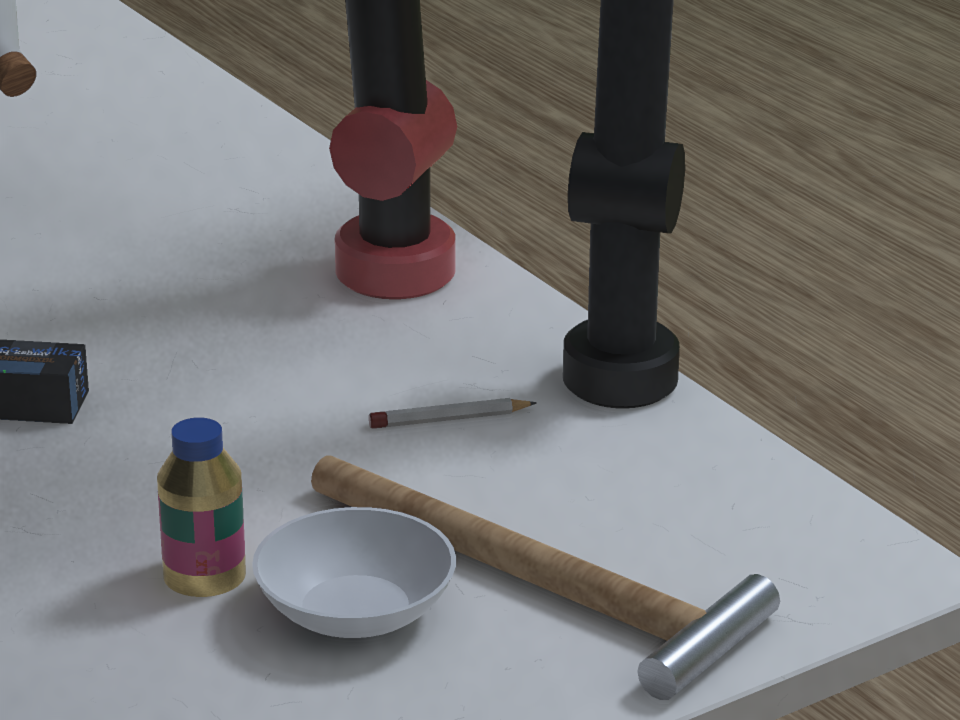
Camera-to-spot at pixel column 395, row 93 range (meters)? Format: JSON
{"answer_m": 1.85}
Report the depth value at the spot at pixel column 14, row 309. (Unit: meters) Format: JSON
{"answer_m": 1.89}
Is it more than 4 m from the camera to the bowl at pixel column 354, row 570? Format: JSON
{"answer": false}
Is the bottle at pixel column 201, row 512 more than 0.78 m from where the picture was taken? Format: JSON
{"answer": true}
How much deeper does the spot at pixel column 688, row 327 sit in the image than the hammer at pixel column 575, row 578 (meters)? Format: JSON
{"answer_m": 1.78}
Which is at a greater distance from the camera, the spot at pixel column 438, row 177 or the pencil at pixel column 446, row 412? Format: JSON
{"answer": "spot at pixel column 438, row 177"}
